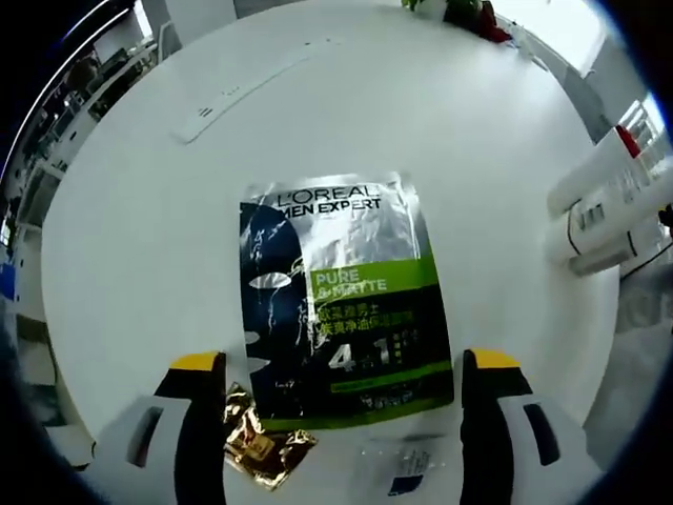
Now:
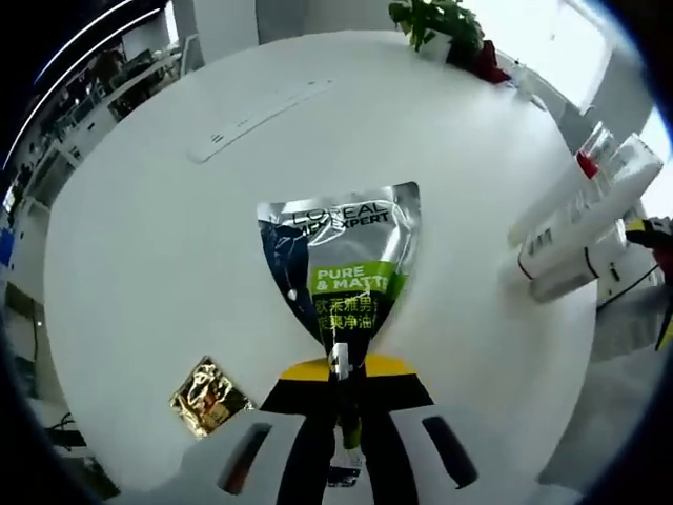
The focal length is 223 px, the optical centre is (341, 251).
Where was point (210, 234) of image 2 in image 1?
[212, 227]
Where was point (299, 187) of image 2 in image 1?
[318, 155]
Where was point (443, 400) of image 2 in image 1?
hidden
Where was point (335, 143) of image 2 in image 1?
[351, 102]
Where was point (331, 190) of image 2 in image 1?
[359, 156]
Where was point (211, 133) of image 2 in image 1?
[198, 107]
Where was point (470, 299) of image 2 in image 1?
[522, 275]
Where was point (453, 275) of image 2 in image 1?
[506, 250]
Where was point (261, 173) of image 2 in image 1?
[266, 143]
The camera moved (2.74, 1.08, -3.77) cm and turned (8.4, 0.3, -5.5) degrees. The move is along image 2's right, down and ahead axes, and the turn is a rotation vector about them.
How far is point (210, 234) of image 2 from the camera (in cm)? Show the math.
In image 1: (212, 227)
Lens distortion: too large to triangulate
Estimated depth ≈ 17.7 cm
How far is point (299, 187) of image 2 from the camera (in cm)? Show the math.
In image 1: (318, 155)
Lens distortion: too large to triangulate
Estimated depth ≈ 20.2 cm
